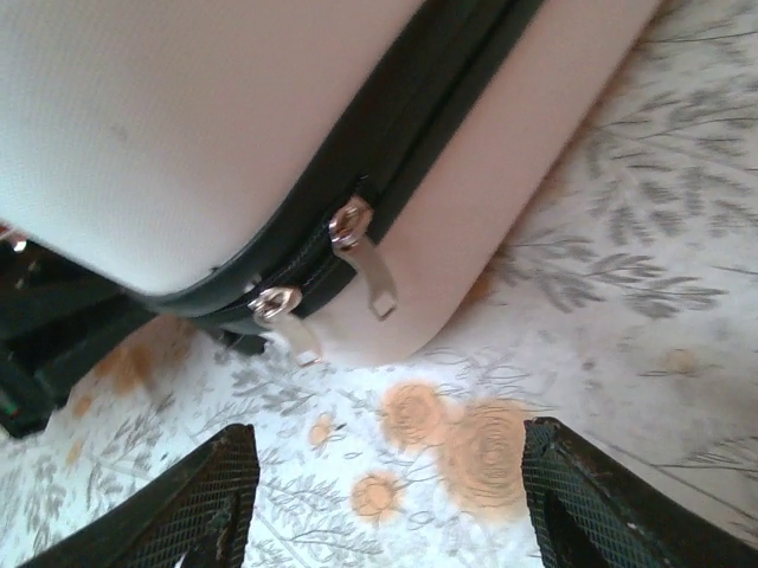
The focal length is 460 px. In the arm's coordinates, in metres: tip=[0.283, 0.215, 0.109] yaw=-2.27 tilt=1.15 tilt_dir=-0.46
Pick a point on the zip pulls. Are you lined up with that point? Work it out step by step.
Zip pulls: at (361, 255)
Going straight down, the gripper lands at: (519, 516)
Offset right in the picture: about -0.009 m
Offset up in the picture: about 0.055 m
Picture right, in the arm's axes = (cos(yaw), sin(yaw)) = (cos(-2.27), sin(-2.27)) = (-0.644, -0.765)
Picture up, in the arm's axes = (-sin(yaw), cos(yaw)) = (0.765, -0.644)
Move = offset right * picture right + offset up * picture up = -0.009 * (-0.644, -0.765) + 0.055 * (0.765, -0.644) = (0.048, -0.029) m
New position = tip + move = (0.283, 0.215) + (0.048, -0.029) = (0.331, 0.186) m
Distance to move = sqrt(0.048^2 + (-0.029)^2) = 0.056 m
Lined up (within 0.02 m)? 0.056 >= 0.02, so no
